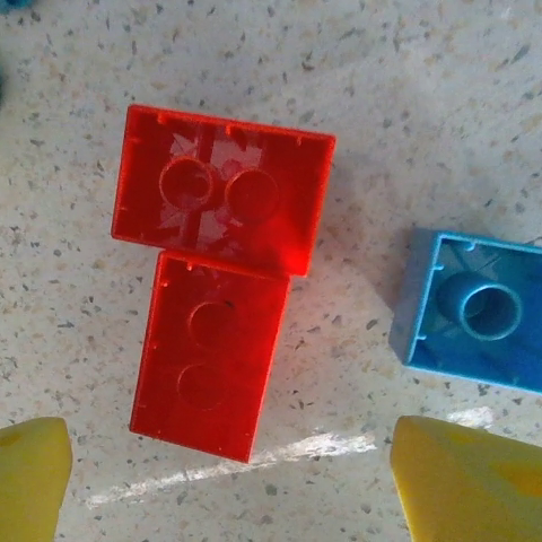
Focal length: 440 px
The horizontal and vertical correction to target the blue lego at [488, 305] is 0.062 m right and 0.019 m up.
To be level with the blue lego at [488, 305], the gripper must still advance 0.024 m.
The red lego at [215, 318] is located 0.027 m from the end effector's fingertips.
